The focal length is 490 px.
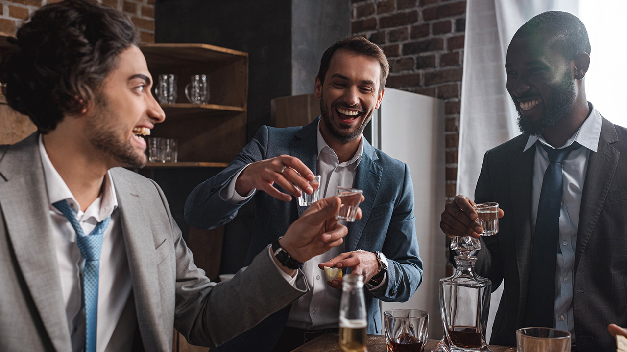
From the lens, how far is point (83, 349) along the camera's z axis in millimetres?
1094

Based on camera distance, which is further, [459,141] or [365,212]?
[459,141]

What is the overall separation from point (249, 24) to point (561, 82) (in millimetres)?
2251

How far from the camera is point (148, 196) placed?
1.35 metres

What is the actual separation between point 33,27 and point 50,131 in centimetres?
24

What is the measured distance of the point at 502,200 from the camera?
1.77m

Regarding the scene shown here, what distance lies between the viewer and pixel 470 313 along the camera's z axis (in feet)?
3.85

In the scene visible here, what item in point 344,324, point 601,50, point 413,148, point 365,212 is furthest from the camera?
point 413,148

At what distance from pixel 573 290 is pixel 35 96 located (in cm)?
163

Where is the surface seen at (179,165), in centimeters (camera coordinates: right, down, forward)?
(-86, -6, 314)

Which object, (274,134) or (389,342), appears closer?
(389,342)

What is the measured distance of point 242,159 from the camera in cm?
180

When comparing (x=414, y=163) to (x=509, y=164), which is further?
(x=414, y=163)

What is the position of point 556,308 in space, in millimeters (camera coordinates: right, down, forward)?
(788, 432, 1582)

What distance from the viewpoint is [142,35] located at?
3805 mm

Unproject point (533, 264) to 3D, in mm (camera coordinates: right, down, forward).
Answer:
(738, 299, 1636)

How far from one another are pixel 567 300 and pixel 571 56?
0.84m

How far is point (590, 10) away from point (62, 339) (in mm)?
2842

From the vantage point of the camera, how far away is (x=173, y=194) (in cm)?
372

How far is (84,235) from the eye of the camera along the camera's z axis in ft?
3.62

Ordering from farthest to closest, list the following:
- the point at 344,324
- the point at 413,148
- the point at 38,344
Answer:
the point at 413,148 → the point at 38,344 → the point at 344,324

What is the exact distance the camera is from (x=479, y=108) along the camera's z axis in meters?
2.95

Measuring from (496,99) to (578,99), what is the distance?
4.09 feet
